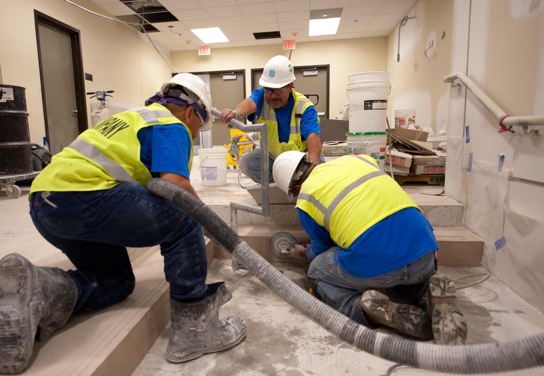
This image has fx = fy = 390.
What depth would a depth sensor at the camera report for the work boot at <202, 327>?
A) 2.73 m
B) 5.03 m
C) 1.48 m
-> C
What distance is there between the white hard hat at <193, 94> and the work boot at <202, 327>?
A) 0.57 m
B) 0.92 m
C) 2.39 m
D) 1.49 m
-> B
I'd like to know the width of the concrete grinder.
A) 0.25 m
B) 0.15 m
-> B
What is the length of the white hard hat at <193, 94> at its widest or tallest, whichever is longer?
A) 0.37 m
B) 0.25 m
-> B
